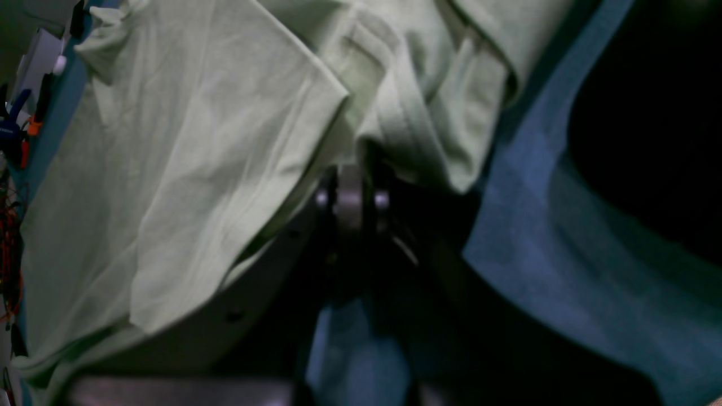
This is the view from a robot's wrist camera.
What's the z-distance of the point at x=551, y=275 from the camera in inches? -> 3.8
How far from the camera would you say the point at x=306, y=226 is in inches? -> 3.3
Can you tell how far the point at x=574, y=26 is from the camera in inches? -> 3.7
